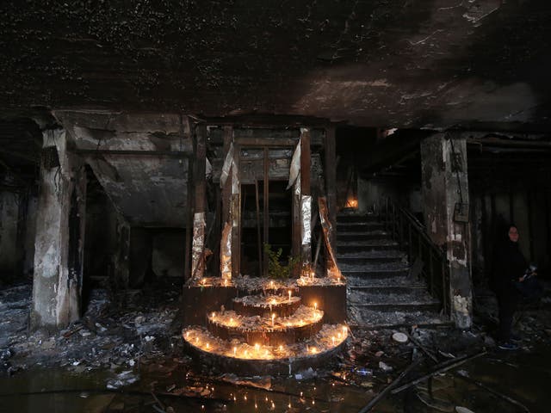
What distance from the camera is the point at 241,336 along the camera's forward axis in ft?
15.0

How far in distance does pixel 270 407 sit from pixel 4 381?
359 centimetres

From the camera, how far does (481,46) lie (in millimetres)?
3494

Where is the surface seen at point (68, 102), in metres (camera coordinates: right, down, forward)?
(-3.34, -1.67, 5.00)

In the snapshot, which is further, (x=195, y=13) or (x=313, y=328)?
(x=313, y=328)

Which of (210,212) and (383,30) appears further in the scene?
(210,212)

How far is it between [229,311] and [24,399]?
2.74m

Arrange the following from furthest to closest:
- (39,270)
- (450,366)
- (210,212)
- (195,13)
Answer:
(210,212), (39,270), (450,366), (195,13)

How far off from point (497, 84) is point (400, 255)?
14.5ft

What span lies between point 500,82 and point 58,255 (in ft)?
25.5

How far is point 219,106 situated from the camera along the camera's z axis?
526cm

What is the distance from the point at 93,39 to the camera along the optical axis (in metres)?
3.25

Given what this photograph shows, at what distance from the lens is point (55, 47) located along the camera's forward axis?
3.41 metres

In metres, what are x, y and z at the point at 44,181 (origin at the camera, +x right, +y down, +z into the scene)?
(-4.37, -0.48, 5.86)

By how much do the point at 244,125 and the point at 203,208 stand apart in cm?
182

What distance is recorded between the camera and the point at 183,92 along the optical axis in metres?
4.68

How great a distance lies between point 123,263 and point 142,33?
7321 mm

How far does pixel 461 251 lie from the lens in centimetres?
641

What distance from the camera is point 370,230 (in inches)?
344

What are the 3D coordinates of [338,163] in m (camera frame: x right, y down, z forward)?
(2.54, -1.74, 12.44)

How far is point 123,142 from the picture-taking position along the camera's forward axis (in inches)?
253

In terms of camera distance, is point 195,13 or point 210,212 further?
point 210,212

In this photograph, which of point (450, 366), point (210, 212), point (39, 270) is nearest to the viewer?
point (450, 366)
